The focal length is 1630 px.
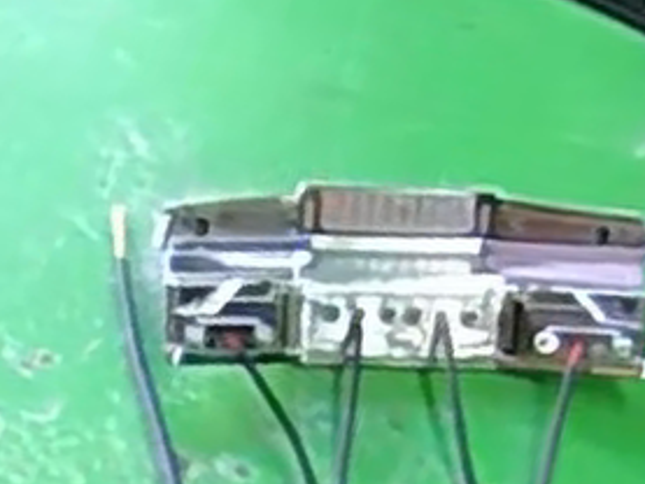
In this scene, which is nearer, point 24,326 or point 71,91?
point 24,326

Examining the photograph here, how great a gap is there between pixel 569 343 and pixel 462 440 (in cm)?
3.0

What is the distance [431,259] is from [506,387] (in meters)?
0.03

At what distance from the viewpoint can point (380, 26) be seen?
429 millimetres

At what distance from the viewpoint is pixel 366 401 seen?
33.1 cm

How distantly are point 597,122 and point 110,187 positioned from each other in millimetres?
118

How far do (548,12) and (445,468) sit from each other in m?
0.16

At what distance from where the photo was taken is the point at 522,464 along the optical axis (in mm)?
320

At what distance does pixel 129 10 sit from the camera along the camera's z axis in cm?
43.6

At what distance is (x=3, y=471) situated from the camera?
12.32 inches

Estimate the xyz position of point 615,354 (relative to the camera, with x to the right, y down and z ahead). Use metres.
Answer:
(0.057, 0.022, 0.330)

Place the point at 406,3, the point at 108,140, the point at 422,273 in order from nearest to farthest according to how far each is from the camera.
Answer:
the point at 422,273 < the point at 108,140 < the point at 406,3

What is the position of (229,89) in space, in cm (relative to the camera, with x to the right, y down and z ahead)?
(-2.3, -3.8, 40.4)

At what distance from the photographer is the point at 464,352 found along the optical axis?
1.117 feet

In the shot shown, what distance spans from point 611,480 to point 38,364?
0.383 ft

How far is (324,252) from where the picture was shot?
0.35 m

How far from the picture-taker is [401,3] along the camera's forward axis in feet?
1.43

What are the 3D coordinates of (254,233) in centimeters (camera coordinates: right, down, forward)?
(-1.4, -0.2, 34.6)

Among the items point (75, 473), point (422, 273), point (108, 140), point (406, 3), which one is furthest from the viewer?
point (406, 3)

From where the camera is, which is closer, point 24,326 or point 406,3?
point 24,326

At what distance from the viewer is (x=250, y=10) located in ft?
1.42
